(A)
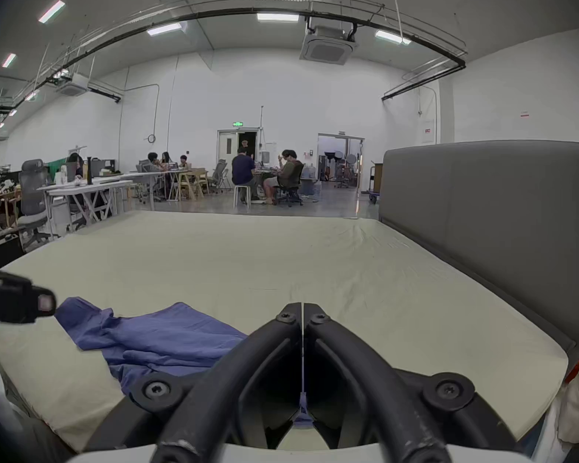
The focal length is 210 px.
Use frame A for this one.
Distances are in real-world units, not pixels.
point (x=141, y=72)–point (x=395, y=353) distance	1003 centimeters.
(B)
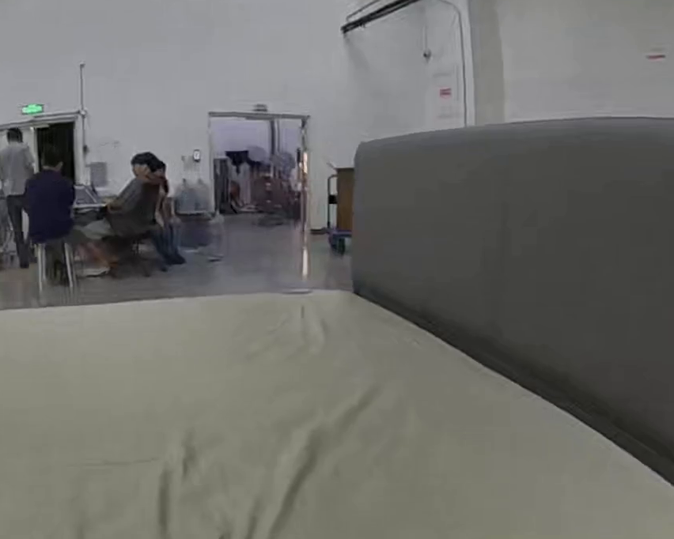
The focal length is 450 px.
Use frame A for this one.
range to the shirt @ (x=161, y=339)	35 centimeters.
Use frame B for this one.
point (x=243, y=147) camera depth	723 centimeters.
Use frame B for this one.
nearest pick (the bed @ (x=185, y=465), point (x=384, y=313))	The bed @ (x=185, y=465).
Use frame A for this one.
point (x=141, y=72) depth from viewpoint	520 centimeters.
